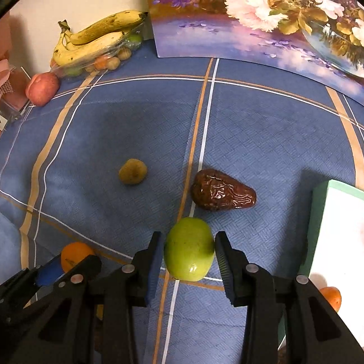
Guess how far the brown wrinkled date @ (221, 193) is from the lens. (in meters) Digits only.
0.129
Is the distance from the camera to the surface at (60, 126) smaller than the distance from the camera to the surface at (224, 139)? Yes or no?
No
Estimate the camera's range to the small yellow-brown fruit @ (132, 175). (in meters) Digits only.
0.153
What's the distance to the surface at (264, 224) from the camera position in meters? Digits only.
0.135
